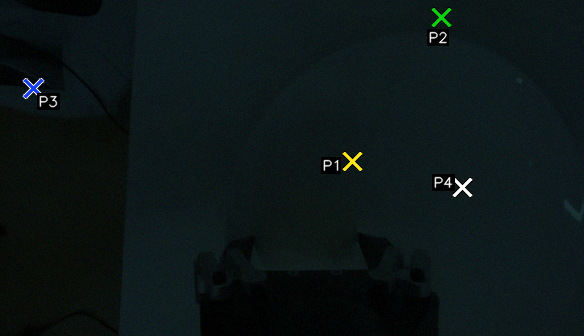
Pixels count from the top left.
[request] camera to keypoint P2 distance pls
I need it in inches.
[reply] 10.1 in
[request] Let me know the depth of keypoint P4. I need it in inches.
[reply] 10.4 in
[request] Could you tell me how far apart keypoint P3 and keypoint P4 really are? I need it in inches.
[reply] 34.7 in
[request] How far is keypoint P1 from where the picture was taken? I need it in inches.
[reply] 9.8 in
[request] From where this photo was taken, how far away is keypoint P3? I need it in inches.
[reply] 26.9 in
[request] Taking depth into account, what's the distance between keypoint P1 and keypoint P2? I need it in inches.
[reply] 5.8 in
